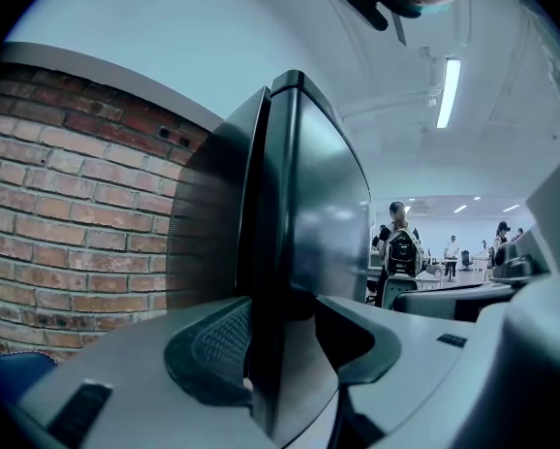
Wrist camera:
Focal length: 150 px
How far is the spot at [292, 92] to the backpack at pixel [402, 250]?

Straight line: 152.7 centimeters.

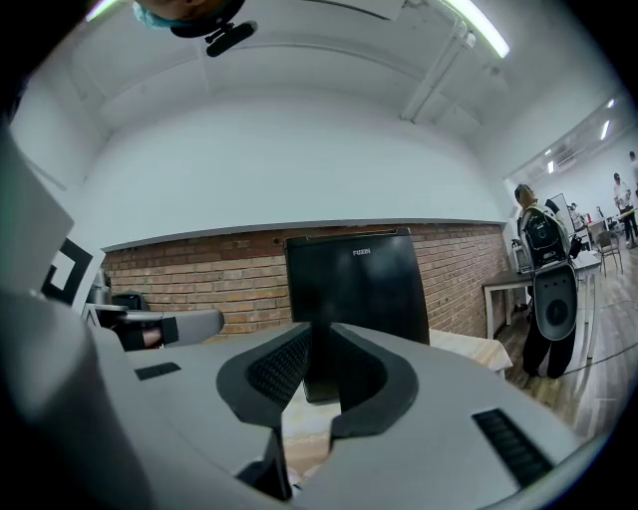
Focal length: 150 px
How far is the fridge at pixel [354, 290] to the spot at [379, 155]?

Straight line: 116.4 centimeters.

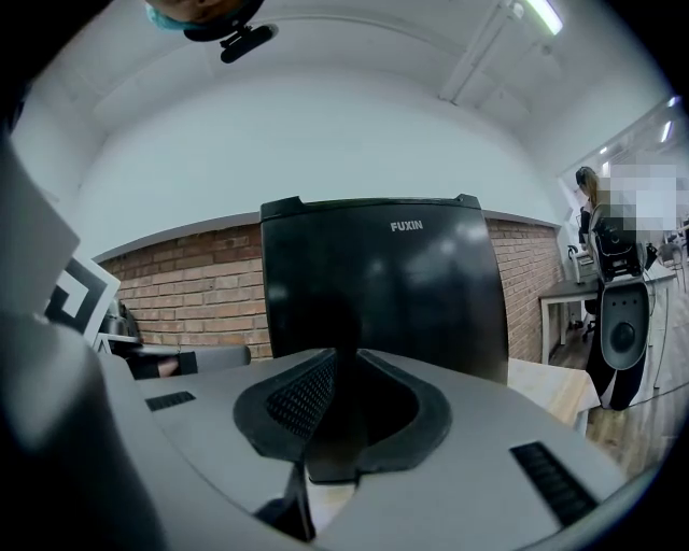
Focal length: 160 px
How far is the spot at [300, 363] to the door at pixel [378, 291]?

Straight line: 14.3 centimeters.

